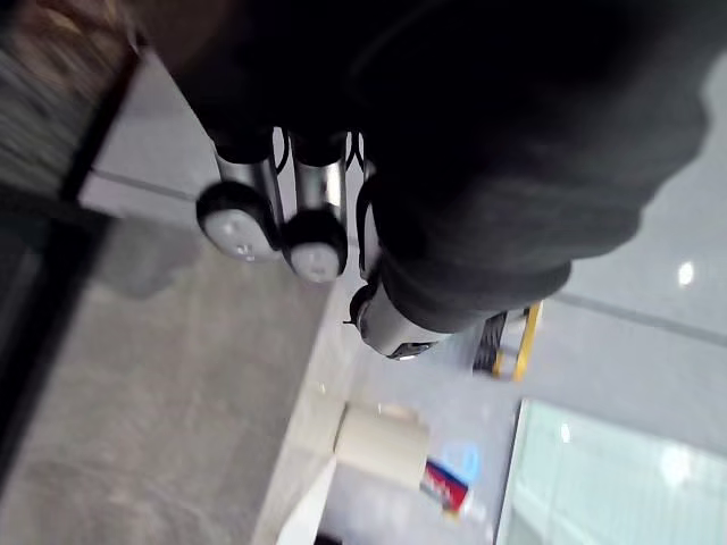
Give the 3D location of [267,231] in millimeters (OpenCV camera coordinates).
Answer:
(-33, -16, 106)

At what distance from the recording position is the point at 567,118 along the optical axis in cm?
4.3

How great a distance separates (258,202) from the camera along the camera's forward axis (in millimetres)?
103

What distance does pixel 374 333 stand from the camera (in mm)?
102

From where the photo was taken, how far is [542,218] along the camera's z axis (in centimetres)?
5.4

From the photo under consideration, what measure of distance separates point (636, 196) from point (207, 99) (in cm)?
8.8

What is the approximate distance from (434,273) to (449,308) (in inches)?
0.44

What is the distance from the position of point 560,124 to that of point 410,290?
4.2 centimetres

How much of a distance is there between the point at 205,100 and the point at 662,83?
0.278ft

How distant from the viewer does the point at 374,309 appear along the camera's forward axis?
0.10m

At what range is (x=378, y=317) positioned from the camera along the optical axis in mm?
96

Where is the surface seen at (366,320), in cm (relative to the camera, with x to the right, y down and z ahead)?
(-0.2, 1.1, 10.4)

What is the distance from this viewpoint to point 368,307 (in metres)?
0.10

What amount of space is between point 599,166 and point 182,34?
0.08 metres

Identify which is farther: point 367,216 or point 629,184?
point 367,216

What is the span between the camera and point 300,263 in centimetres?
11.5

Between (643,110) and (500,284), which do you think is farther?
(500,284)

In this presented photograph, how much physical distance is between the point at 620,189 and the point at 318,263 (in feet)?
0.27

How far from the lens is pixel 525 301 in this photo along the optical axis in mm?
70

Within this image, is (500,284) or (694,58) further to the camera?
(500,284)

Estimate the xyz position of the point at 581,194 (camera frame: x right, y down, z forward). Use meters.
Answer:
(0.030, -0.013, 0.050)
